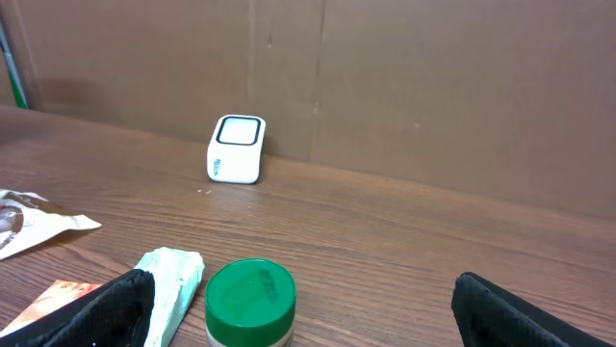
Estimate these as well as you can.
How far in front of the tool tip does the beige snack bag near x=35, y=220 sit along the approach axis, ignoring sideways offset? In centimetres, please. Answer in JSON.

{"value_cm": 23.1}

I need to center on the beige snack bag. Shift left or right? Answer in JSON.

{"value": "left"}

